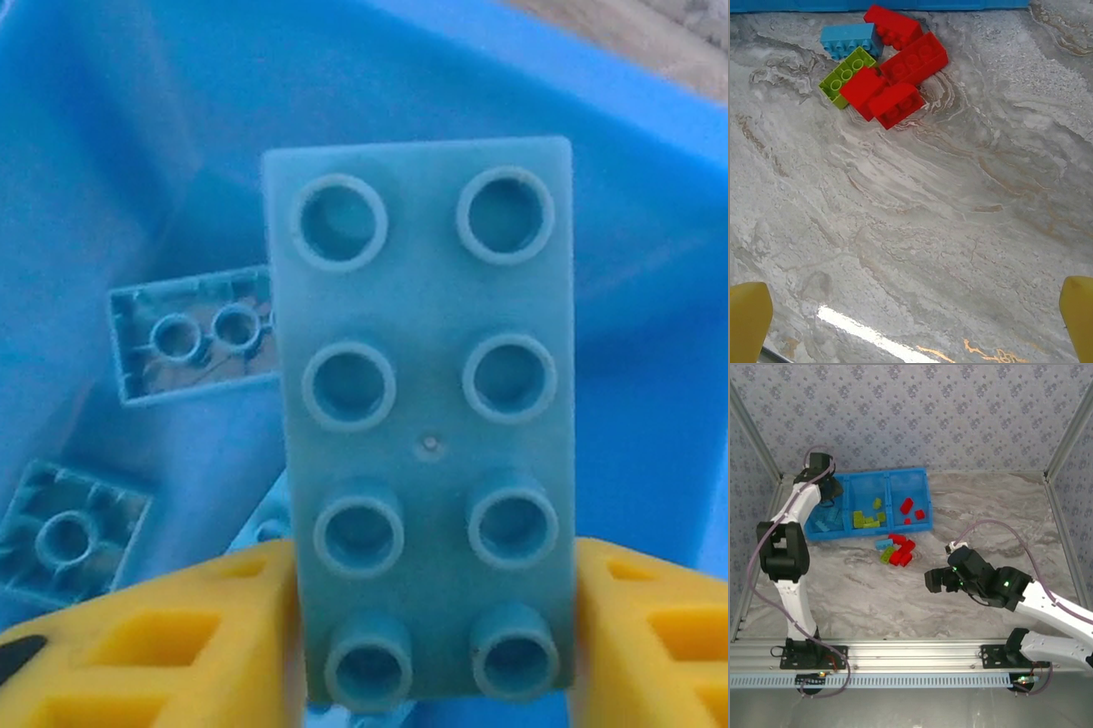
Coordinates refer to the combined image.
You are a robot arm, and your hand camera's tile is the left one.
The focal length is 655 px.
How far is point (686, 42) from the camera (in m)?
0.266
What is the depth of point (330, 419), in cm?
6.9
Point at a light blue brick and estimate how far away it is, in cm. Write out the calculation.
Location: (424, 430)
Endpoints: (286, 434), (573, 419)
Apparent span = √((573 - 286)² + (434 - 419)²) = 287 px
Actual span ≈ 3.2 cm
Depth = focal length × actual span / apparent span = 655 × 3.2 / 287 = 7.3 cm
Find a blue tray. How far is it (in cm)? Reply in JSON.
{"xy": [683, 263], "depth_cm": 14.3}
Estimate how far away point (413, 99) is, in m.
0.124
